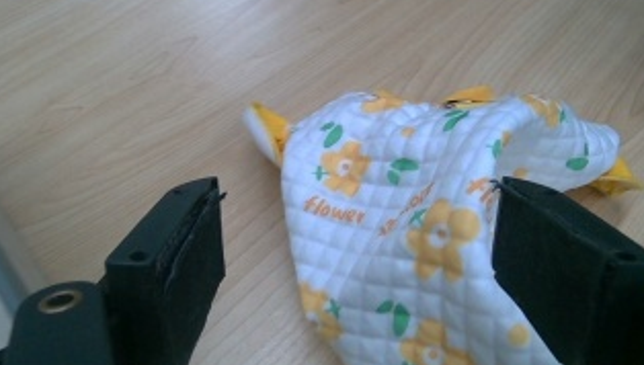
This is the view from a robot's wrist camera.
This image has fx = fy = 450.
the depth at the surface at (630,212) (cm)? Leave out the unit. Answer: 26.2
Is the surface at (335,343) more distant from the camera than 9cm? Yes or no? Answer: yes
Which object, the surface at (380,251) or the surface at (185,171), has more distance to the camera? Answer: surface at (185,171)
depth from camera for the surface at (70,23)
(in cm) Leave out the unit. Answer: 34.5
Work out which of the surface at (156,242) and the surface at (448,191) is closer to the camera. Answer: surface at (156,242)
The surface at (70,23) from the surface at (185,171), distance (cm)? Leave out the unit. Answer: 18.1
